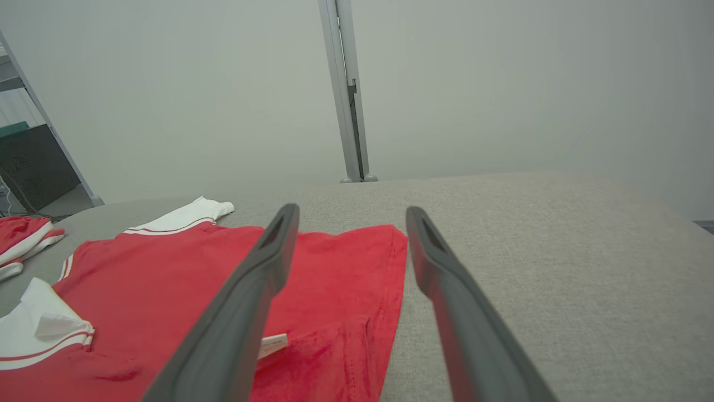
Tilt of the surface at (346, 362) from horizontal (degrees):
24 deg
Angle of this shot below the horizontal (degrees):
29 deg
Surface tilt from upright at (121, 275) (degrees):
89 deg
